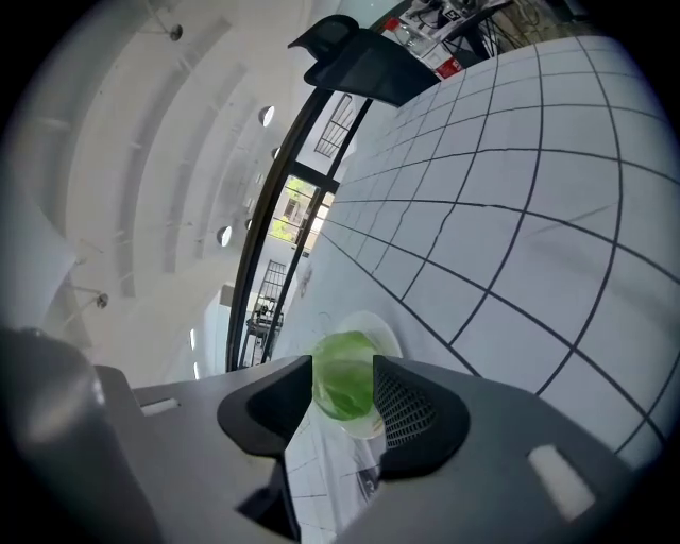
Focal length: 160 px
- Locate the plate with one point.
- <368, 321>
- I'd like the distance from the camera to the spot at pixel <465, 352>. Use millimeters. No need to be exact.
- Its depth is about 93 mm.
